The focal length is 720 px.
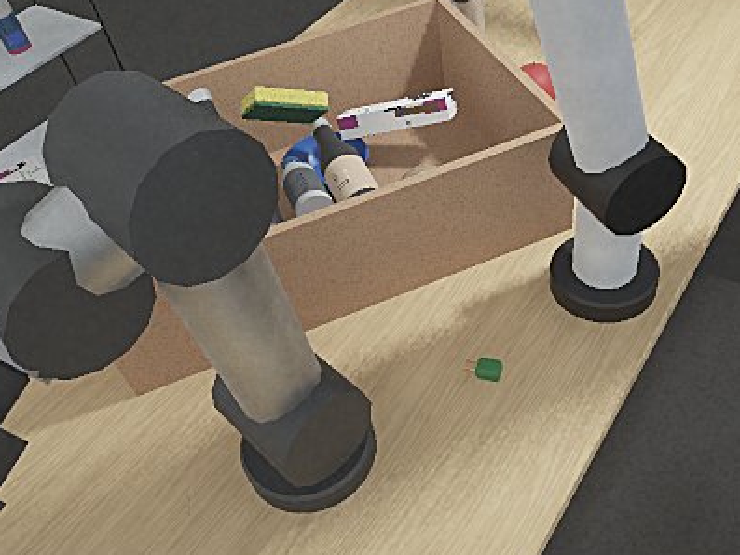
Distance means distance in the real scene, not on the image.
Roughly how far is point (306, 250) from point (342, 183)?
0.559 feet

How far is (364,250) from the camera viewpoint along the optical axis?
862 millimetres

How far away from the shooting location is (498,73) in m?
0.983

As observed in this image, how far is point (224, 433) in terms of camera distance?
0.836m

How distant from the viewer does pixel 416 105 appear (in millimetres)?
1034

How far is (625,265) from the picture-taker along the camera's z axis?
32.27 inches

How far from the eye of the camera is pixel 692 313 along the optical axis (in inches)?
72.24

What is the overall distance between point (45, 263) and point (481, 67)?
725mm

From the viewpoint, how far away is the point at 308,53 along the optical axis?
1094 millimetres

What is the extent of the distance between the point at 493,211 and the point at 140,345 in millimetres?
448

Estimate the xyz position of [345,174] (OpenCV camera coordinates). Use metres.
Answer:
(-0.032, -0.139, 0.972)

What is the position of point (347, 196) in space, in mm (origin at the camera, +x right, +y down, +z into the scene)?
(-29, -106, 951)

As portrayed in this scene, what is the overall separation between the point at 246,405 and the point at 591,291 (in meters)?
0.429

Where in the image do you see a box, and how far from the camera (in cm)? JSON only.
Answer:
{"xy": [397, 114], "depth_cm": 105.0}

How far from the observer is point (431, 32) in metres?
1.143

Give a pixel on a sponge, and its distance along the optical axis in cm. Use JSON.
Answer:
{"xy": [284, 105], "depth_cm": 99.1}
